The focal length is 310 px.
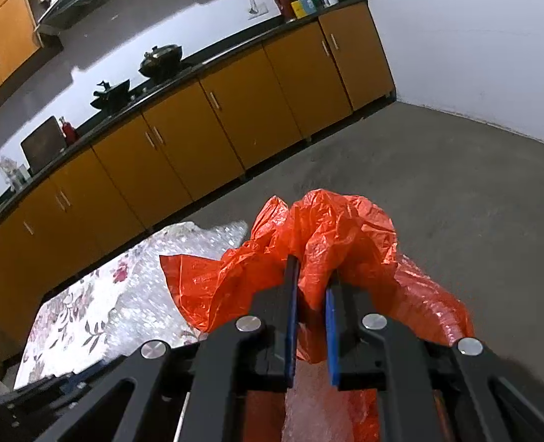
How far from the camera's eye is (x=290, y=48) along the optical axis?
5.210 feet

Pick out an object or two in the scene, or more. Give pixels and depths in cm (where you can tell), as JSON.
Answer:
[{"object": "bin", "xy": [437, 311], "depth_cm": 25.4}, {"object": "wrap", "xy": [317, 436]}]

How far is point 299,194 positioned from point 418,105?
1010mm

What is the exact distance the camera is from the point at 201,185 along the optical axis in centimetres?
185.1

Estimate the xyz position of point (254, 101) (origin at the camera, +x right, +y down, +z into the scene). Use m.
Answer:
(-0.113, -0.687, 1.697)

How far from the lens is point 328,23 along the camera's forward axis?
5.098 feet

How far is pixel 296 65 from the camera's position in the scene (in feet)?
5.399

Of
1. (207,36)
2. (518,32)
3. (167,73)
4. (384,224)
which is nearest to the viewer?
(384,224)

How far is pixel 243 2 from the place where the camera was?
1.838 meters

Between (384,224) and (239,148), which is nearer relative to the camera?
(384,224)

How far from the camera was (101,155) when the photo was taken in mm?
1601

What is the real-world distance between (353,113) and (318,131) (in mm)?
281

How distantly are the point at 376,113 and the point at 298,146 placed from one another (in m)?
0.585

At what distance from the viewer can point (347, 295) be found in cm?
9.6

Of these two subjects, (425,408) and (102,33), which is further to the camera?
(102,33)

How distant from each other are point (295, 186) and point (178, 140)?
0.727 m

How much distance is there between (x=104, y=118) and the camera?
196.0 cm

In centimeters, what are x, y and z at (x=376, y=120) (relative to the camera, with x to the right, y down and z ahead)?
(66.2, -63.6, 181.1)
